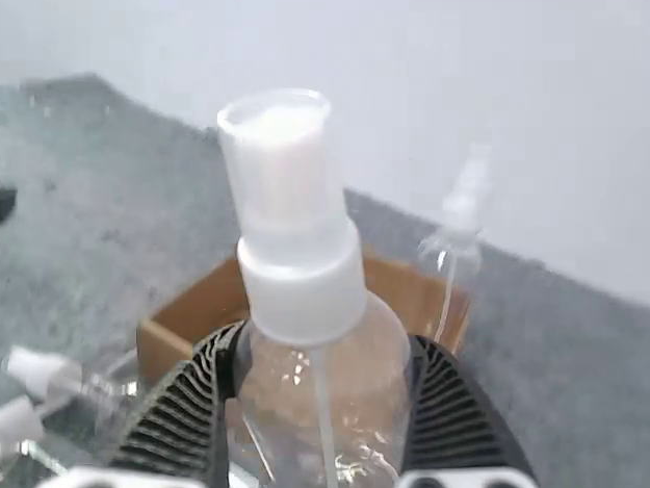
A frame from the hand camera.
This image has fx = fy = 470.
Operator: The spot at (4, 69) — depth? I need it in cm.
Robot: 78.0cm.
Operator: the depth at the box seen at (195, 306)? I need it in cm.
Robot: 30.7cm.
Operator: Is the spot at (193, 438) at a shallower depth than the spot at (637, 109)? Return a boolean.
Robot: True
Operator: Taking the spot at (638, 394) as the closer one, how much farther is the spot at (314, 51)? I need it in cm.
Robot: 16.9cm.
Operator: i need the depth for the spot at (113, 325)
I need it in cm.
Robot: 32.1cm.
